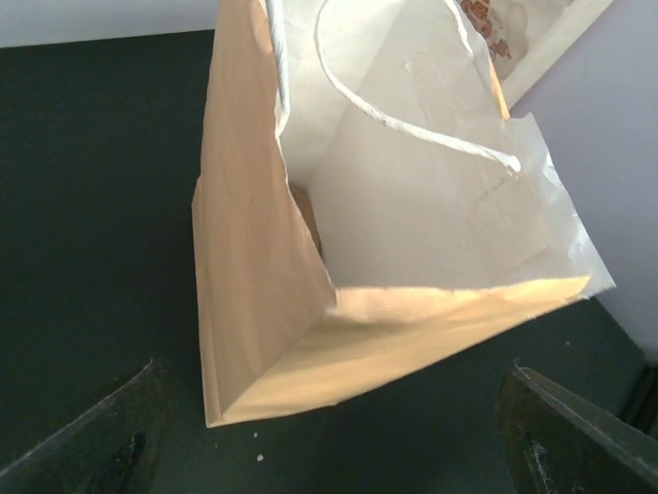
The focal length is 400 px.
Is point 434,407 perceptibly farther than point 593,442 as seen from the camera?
Yes

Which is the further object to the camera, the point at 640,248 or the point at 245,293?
the point at 640,248

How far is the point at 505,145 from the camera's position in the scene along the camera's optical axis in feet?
0.65

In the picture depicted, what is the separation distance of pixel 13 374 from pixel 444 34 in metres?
0.37

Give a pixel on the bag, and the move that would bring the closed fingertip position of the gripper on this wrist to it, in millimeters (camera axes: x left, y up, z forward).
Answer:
(267, 278), offset (24, 23, 55)

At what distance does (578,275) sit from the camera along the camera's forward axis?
0.15 m

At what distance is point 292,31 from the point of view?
10.19 inches

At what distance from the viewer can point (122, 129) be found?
41.9 cm

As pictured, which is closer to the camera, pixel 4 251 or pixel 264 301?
pixel 264 301

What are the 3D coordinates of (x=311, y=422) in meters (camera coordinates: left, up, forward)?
(0.017, -0.149, 0.349)

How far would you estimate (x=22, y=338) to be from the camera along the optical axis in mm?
301

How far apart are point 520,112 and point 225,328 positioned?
21.55 inches

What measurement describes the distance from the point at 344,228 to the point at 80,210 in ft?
0.79

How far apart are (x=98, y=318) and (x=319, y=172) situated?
23.7 centimetres

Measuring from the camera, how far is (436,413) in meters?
0.40

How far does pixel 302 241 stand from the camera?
11.5 cm

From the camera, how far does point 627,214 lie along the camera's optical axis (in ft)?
1.73

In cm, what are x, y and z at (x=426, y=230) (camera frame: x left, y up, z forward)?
(-6.1, 1.3, 25.7)
